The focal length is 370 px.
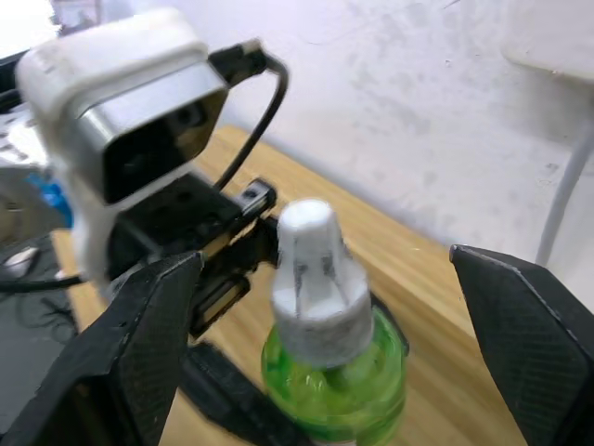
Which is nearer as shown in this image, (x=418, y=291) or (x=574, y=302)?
(x=574, y=302)

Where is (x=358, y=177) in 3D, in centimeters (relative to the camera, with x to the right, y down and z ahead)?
(7.4, -5.2, 44.1)

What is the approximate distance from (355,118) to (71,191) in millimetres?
321

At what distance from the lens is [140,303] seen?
7.0 centimetres

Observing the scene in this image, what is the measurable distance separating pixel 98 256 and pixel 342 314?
3.62 inches

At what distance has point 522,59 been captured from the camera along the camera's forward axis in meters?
0.221

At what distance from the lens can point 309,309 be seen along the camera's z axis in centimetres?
10.1

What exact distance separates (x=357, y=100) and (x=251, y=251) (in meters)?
0.267

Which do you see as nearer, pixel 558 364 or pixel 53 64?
pixel 558 364

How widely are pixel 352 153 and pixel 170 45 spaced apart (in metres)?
0.348

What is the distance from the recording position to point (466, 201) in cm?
32.9

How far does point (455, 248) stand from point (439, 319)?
0.224 m

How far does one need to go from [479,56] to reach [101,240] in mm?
258

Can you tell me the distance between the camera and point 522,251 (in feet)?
1.010

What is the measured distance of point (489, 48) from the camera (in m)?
0.240

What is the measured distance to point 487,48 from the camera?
0.790ft

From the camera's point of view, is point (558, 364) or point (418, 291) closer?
point (558, 364)

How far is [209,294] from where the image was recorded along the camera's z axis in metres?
0.142

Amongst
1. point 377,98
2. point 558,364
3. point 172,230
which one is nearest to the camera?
point 558,364

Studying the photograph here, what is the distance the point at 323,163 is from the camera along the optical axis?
0.488 m

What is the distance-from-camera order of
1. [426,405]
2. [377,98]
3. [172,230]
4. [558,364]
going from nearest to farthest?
[558,364], [172,230], [426,405], [377,98]

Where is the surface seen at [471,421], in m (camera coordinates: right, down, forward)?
(0.118, 0.136, 0.244)

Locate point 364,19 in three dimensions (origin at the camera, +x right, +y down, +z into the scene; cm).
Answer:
(5.6, -17.1, 30.8)
